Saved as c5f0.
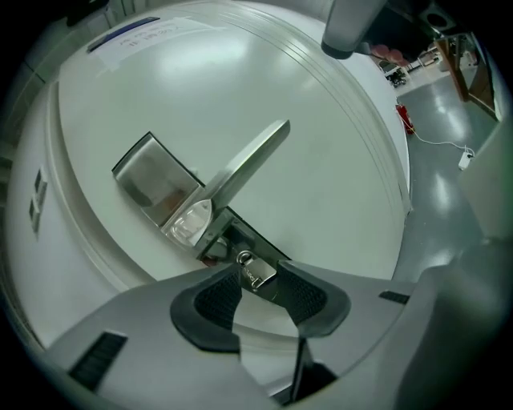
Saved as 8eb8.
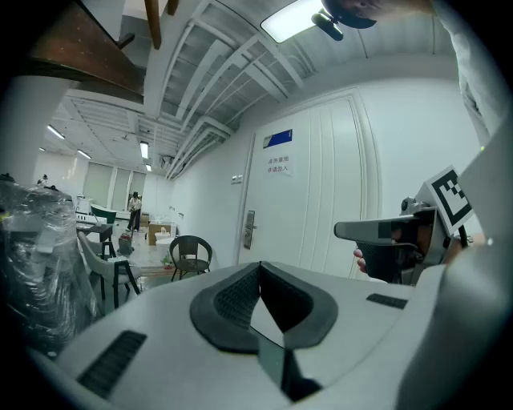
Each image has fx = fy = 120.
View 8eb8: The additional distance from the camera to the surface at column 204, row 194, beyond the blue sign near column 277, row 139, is 108cm.
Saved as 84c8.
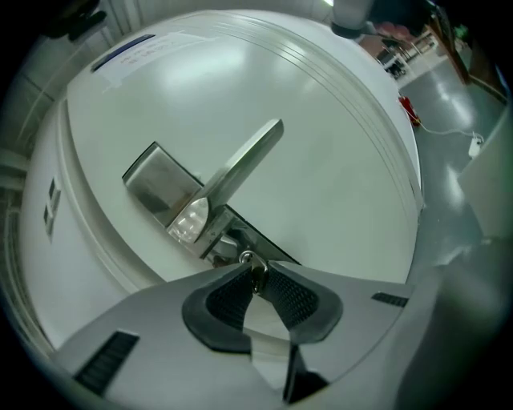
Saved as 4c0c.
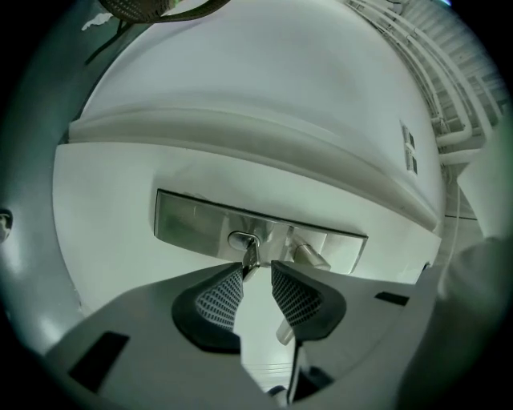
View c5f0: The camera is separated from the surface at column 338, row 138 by 24cm.
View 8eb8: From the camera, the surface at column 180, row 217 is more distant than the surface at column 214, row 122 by 177cm.
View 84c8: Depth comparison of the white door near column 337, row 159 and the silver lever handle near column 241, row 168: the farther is the white door.
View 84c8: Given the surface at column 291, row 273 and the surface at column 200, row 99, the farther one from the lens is the surface at column 200, row 99.
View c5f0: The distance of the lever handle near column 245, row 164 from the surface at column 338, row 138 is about 29cm.
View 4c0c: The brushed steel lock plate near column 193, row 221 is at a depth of 13cm.
